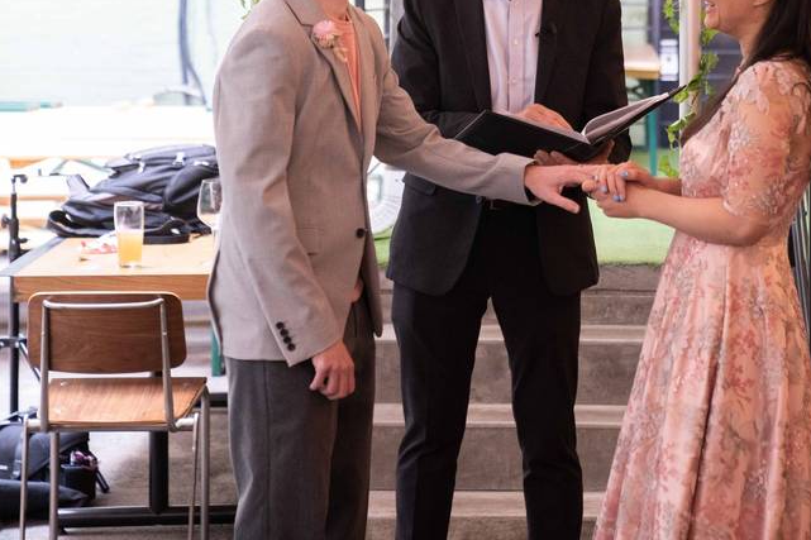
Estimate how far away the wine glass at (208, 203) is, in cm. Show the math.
Endpoints: (217, 177), (210, 232)
Physical span ≈ 16.3 cm
Span in the image = √((217 - 210)² + (232 - 177)²) = 55 px
Focal length ≈ 1370 px
Depth = focal length · physical span / span in the image = 1370 · 16.3 / 55 = 406.0 cm
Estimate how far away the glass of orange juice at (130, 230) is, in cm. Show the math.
Endpoints: (129, 200), (129, 267)
Physical span ≈ 19.4 cm
Span in the image = 267 - 200 = 67 px
Depth = focal length · physical span / span in the image = 1370 · 19.4 / 67 = 396.7 cm
